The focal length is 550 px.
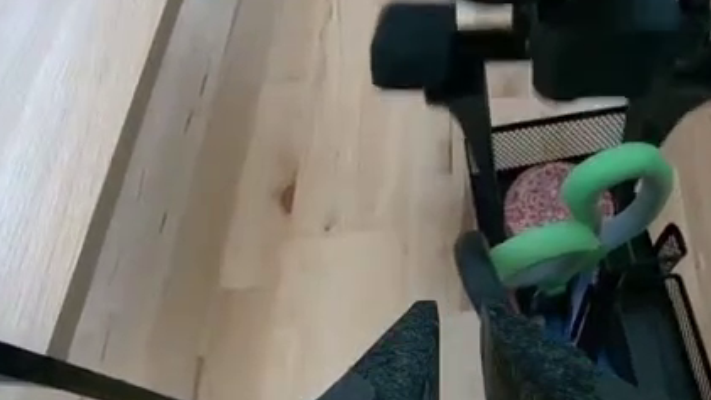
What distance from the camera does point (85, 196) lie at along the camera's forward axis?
25.8cm

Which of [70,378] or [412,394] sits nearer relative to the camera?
[412,394]

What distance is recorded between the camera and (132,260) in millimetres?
414

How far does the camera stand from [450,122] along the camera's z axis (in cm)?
40.6

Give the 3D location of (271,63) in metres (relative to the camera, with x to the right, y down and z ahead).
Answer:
(-0.070, -0.115, 0.480)

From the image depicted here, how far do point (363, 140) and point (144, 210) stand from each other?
17.6cm

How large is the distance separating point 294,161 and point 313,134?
27 mm

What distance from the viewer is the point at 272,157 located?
1.410 feet

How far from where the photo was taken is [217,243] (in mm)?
403

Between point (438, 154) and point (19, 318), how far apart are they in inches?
10.50

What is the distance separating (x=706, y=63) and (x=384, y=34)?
0.14 meters

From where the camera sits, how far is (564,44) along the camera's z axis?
18.7cm

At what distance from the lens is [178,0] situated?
32.4cm

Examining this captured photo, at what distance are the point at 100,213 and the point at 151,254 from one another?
16.4 cm

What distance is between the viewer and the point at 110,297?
402 millimetres

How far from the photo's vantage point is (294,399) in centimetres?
33.4

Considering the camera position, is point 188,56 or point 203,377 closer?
point 203,377

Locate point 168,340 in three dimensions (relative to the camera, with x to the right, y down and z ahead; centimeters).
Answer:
(-12.4, 9.4, 37.5)

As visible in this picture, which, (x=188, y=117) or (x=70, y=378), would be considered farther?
(x=188, y=117)

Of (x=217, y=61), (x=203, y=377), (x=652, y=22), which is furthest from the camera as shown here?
(x=217, y=61)

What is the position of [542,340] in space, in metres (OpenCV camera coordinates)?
(0.029, 0.022, 0.082)

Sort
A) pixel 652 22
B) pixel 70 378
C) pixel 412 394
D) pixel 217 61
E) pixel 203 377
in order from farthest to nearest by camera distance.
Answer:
pixel 217 61, pixel 203 377, pixel 70 378, pixel 652 22, pixel 412 394

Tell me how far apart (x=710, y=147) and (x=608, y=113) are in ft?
0.23
